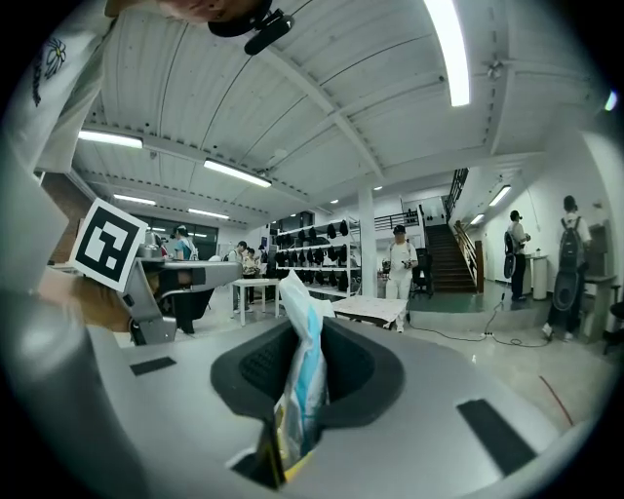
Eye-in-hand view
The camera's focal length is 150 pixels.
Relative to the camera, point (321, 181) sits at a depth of 300.0 cm.
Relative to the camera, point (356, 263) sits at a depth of 257.9 cm.
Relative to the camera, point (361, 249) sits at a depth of 260.5 cm.
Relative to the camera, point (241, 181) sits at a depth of 283.0 cm.
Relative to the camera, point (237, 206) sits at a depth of 403.1 cm.
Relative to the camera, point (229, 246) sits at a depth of 484.9 cm.
